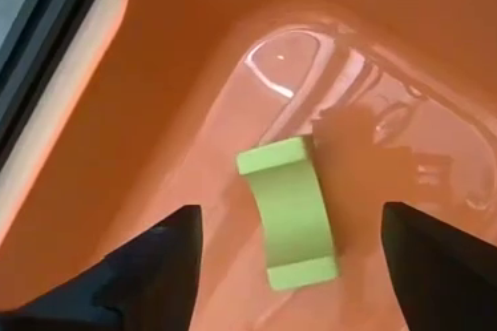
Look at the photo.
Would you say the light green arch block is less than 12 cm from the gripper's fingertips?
Yes
